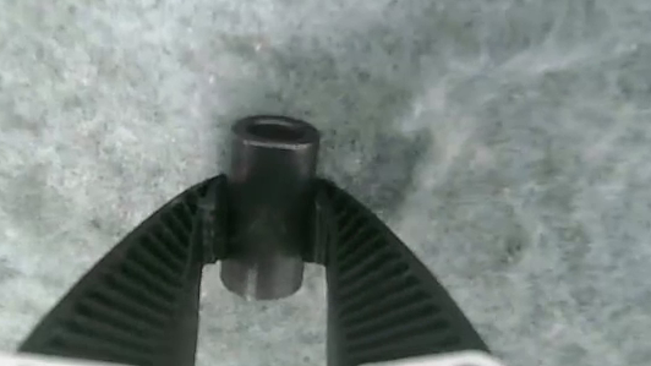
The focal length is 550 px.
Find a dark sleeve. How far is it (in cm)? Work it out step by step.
Position in the image: (272, 167)
Edge pixels: (258, 299), (277, 115)
Size in the image = sqrt((277 - 258)**2 + (299 - 115)**2) = 185 px
True size ~ 3.9 cm
Depth = focal length * true size / size in the image = 550 * 3.9 / 185 = 11.6 cm
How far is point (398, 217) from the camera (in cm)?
12.8
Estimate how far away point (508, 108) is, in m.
0.121
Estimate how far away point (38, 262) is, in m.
0.130
